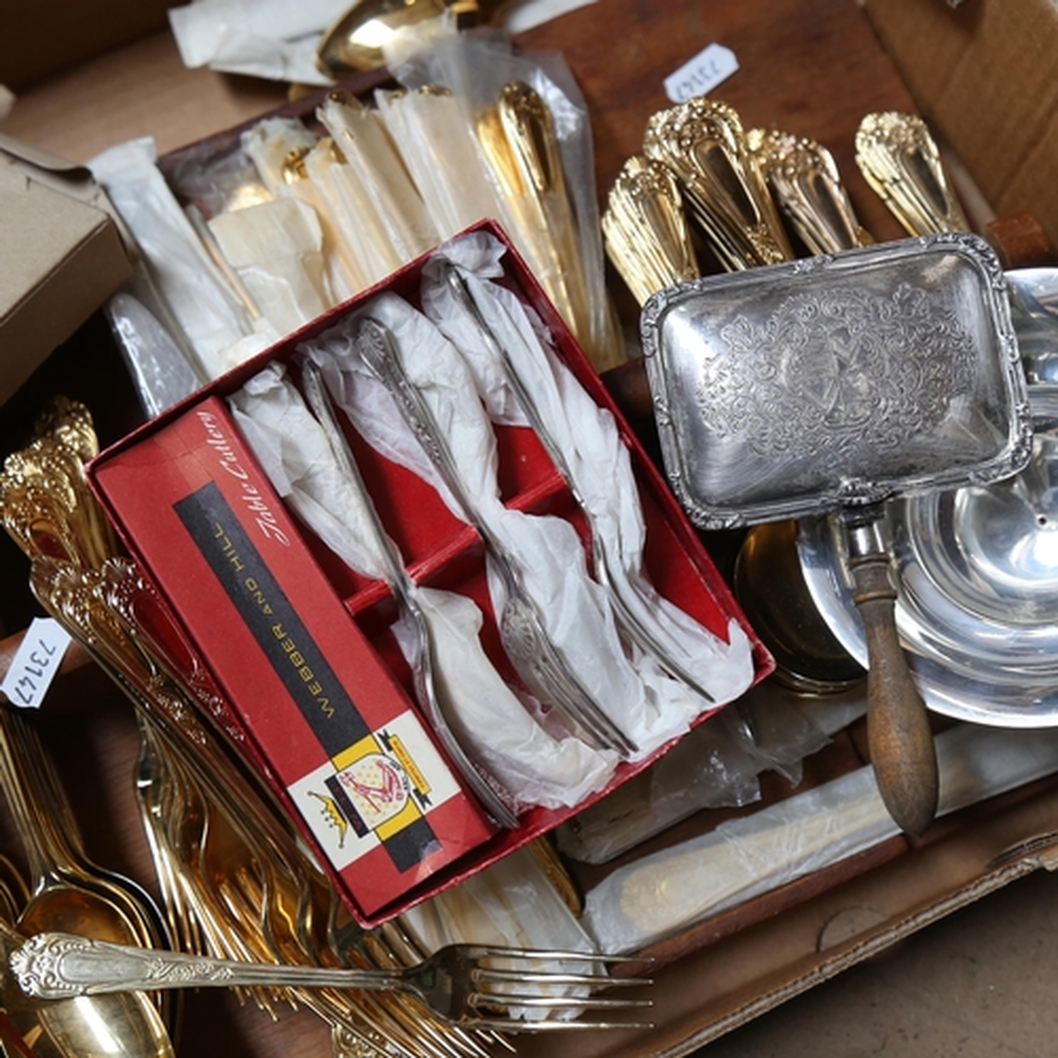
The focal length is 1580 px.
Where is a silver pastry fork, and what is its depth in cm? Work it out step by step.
Pixel: (430, 978)
Edge pixels: (11, 965), (646, 1004)
Apparent span = √((646 − 11)² + (1004 − 965)²) = 636 px
Physical span ≈ 19.3 cm
Distance from the camera = focal length × physical span / apparent span = 1580 × 19.3 / 636 = 47.9 cm
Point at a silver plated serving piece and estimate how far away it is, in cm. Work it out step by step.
Pixel: (845, 424)
Edge pixels: (815, 259), (917, 830)
Apparent span = √((917 − 815)² + (830 − 259)²) = 580 px
Physical span ≈ 17.7 cm
Distance from the camera = focal length × physical span / apparent span = 1580 × 17.7 / 580 = 48.2 cm
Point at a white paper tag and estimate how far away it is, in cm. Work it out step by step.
Pixel: (701, 73)
Edge pixels: (667, 94), (733, 53)
Apparent span = √((733 − 667)² + (94 − 53)²) = 78 px
Physical span ≈ 2.9 cm
Distance from the camera = focal length × physical span / apparent span = 1580 × 2.9 / 78 = 58.7 cm
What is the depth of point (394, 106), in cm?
56.1
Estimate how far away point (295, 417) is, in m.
0.487
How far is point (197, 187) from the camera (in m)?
0.583
